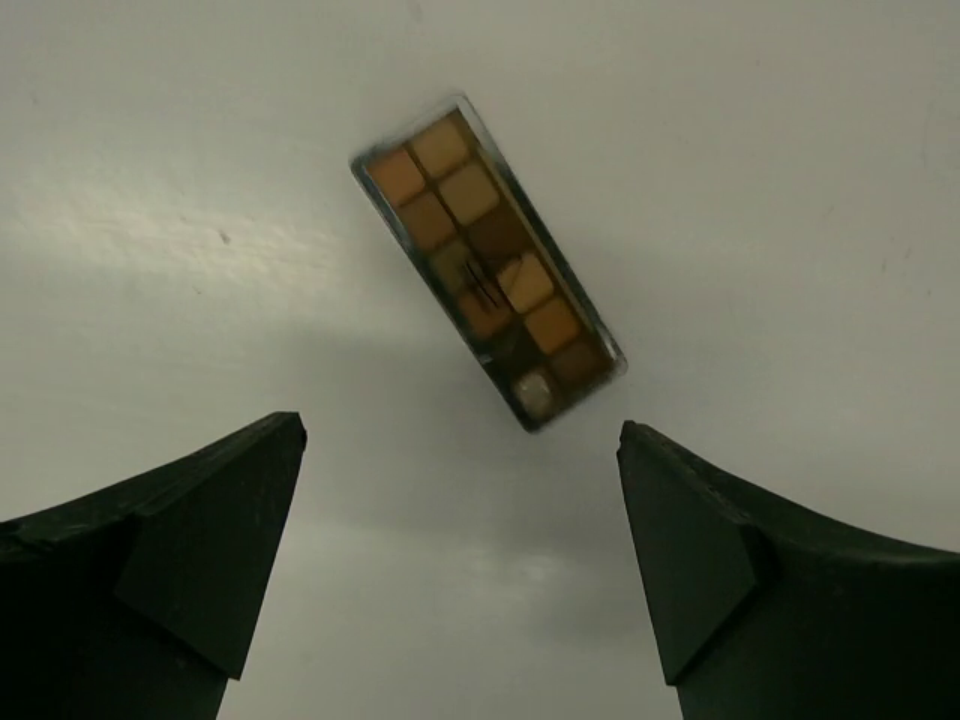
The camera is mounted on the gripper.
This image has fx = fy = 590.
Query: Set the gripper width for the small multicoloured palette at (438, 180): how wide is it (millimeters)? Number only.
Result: 52
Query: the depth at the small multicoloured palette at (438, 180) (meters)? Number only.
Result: 0.230
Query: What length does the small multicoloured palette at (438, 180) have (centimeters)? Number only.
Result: 12.9
